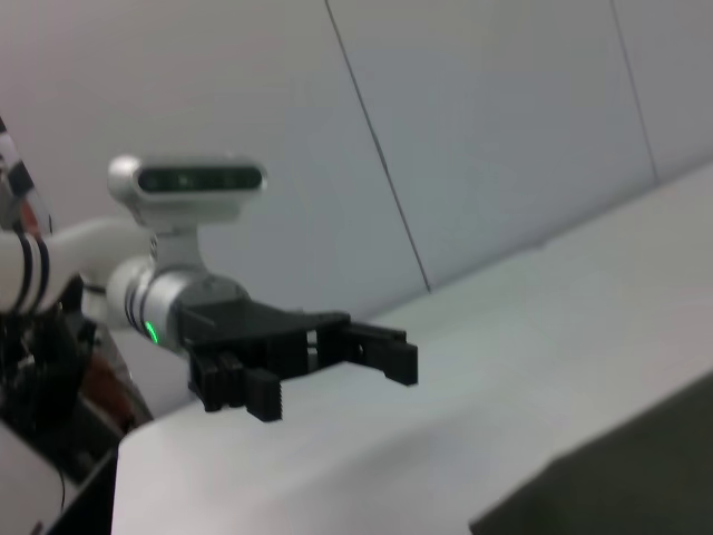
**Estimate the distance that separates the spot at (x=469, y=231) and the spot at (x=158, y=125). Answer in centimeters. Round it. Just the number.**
43

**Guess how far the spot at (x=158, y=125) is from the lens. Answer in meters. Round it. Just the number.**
0.80

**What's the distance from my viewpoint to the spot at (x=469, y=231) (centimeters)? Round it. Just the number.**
95

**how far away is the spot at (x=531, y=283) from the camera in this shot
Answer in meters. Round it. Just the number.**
0.82

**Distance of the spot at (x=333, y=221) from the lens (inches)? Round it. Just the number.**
35

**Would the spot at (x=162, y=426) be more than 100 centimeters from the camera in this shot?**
No.

